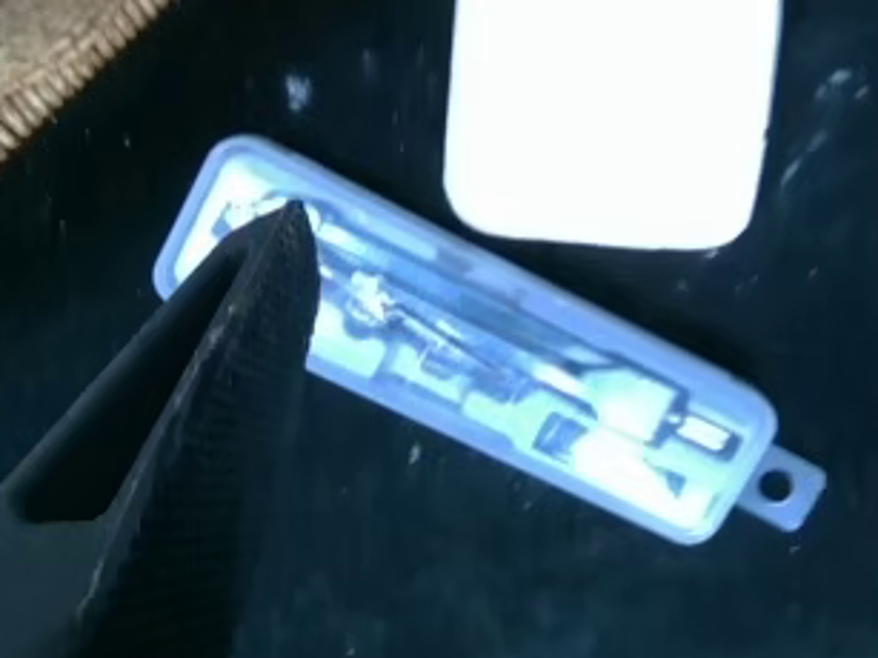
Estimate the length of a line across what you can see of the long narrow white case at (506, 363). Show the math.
Actual span ≈ 14.7 cm
Edges: (183, 202), (805, 513)
Span in pixels = √((805 - 183)² + (513 - 202)²) = 695 px
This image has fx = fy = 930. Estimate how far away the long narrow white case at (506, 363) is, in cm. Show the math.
Distance = focal length · actual span / span in pixels = 930 · 14.7 / 695 = 19.7 cm
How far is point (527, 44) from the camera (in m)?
0.166
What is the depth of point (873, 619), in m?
0.218
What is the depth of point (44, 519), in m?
0.076
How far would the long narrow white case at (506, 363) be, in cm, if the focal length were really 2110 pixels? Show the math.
Distance = focal length · actual span / span in pixels = 2110 · 14.7 / 695 = 44.6 cm
